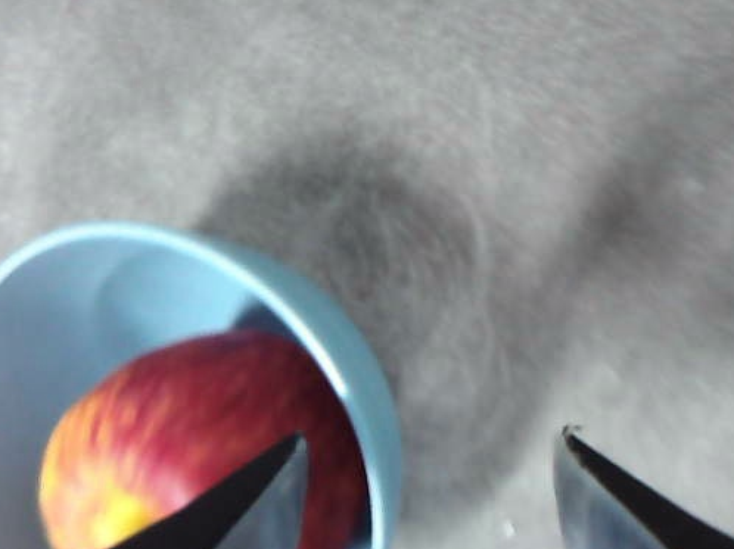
Suppose a toy car drives from the bowl @ (x=42, y=309) straight to the photo's right side. Does it have to cross the middle of the photo?
a: yes b: no
a
Would a gripper starting at the right edge of the image have more or less risk of hitting the bowl @ (x=42, y=309) than one at the left edge?
a: less b: more
a
